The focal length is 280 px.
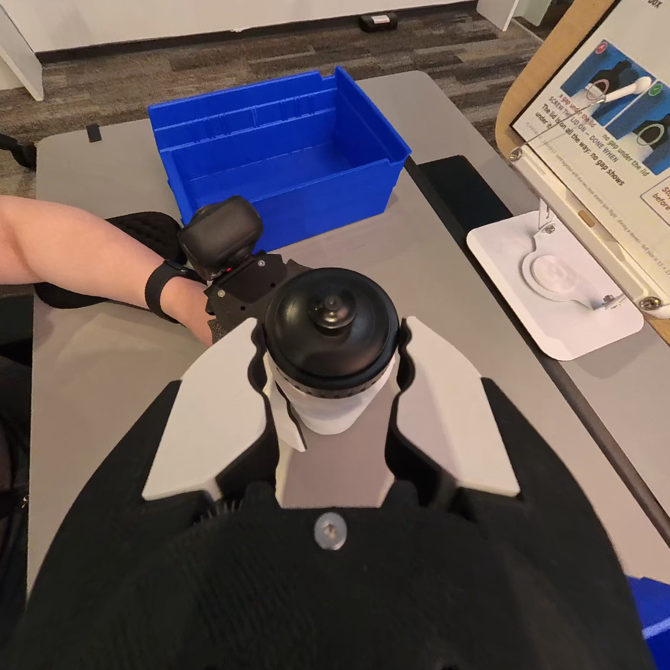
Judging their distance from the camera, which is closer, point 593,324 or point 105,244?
point 105,244

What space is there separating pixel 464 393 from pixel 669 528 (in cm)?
40.9

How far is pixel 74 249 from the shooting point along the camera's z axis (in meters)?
0.308

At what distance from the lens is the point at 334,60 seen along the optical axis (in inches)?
79.08

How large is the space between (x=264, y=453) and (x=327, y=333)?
0.060m

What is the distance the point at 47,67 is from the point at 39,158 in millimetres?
2395

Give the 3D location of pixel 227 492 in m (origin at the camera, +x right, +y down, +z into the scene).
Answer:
(-0.025, 0.037, 0.065)

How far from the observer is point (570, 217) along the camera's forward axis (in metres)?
0.264

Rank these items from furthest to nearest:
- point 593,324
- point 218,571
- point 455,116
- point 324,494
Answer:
point 455,116
point 593,324
point 324,494
point 218,571

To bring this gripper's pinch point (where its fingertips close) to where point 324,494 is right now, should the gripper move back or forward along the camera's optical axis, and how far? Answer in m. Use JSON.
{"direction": "forward", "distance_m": 0.145}

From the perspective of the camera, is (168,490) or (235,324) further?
(235,324)

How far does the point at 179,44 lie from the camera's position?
197.8 centimetres

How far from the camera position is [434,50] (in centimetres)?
213.0

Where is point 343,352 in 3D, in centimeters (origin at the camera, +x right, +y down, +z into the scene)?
(0.4, 0.8, 12.2)

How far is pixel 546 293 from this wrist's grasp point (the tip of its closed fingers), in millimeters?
384

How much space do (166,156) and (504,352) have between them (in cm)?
54.2

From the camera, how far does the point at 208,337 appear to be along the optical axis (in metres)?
0.275

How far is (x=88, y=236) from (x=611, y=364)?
0.644m

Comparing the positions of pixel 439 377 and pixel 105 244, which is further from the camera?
pixel 105 244

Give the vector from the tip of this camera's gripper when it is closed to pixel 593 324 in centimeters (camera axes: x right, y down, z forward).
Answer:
(34.8, -0.8, 23.1)

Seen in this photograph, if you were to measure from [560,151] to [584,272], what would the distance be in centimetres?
21.0

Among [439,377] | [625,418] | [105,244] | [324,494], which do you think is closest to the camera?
[439,377]

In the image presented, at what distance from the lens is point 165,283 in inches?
11.79

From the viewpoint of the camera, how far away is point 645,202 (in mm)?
234

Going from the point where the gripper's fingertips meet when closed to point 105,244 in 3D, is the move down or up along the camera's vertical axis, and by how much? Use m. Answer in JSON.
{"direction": "up", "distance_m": 0.094}

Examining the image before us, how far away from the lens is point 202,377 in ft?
0.300

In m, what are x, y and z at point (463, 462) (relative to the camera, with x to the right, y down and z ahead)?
(0.030, 0.030, 0.066)
